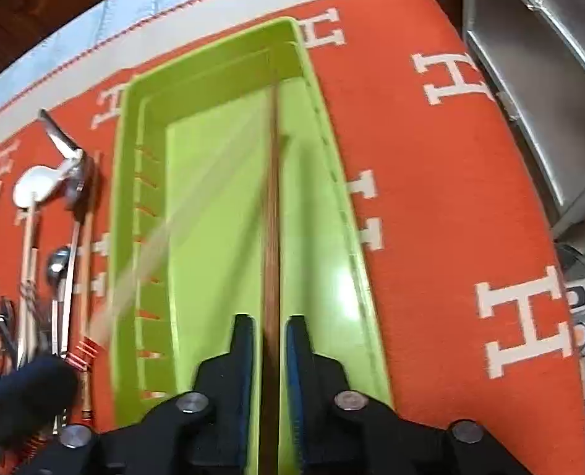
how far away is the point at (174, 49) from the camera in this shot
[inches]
Approx. 11.4 inches
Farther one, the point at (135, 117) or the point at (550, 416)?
The point at (135, 117)
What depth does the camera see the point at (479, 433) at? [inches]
Approx. 2.7 inches
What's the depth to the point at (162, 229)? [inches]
Approx. 8.5 inches
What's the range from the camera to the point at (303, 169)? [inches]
Approx. 8.2 inches
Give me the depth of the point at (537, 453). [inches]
Approx. 5.0 inches
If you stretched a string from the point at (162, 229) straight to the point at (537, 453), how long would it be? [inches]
Approx. 9.2 inches
